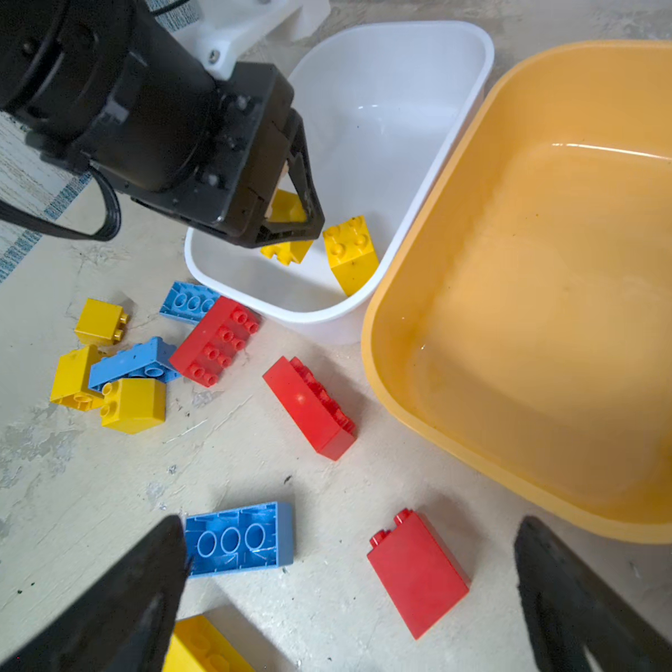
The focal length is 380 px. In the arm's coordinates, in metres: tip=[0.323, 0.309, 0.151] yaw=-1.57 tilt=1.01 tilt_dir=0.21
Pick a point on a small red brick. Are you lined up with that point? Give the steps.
Small red brick: pixel (418, 572)
Going straight down, the gripper lands at: (418, 556)
Offset right in the picture: about -0.001 m
Offset up in the picture: about -0.007 m
Picture right, in the arm's axes = (cos(yaw), sin(yaw)) = (cos(-1.57), sin(-1.57)) = (0.001, -1.000)
Picture up, in the arm's axes = (-sin(yaw), cos(yaw)) = (1.000, 0.001)
Move = offset right * picture right + offset up * picture up = -0.001 * (0.001, -1.000) + (-0.007) * (1.000, 0.001) = (-0.007, 0.001) m
Goal = tip + move = (0.323, 0.309) + (-0.007, 0.001) = (0.316, 0.310) m
Length of the move = sqrt((-0.007)^2 + 0.001^2) = 0.007 m
Lined up (within 0.02 m)? 0.007 < 0.02, so yes
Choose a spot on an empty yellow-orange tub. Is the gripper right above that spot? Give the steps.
Empty yellow-orange tub: pixel (633, 291)
Going straight down, the gripper lands at: (418, 556)
Offset right in the picture: about 0.136 m
Offset up in the picture: about 0.131 m
Picture right, in the arm's axes = (cos(yaw), sin(yaw)) = (cos(-1.57), sin(-1.57)) = (0.001, -1.000)
Picture up, in the arm's axes = (-sin(yaw), cos(yaw)) = (1.000, 0.001)
Move = offset right * picture right + offset up * picture up = 0.136 * (0.001, -1.000) + 0.131 * (1.000, 0.001) = (0.131, -0.136) m
Goal = tip + move = (0.323, 0.309) + (0.131, -0.136) = (0.454, 0.173) m
Length of the move = sqrt(0.131^2 + (-0.136)^2) = 0.189 m
Lined up (within 0.02 m)? 0.189 >= 0.02, so no
